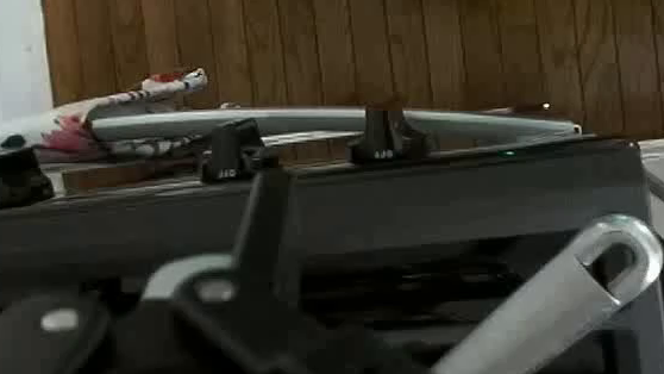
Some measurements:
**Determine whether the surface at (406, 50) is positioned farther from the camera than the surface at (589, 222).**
yes

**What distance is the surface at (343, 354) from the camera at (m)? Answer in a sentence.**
It's 0.098 m away.

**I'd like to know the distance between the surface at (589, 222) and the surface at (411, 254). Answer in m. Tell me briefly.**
Around 0.091 m, point to point.

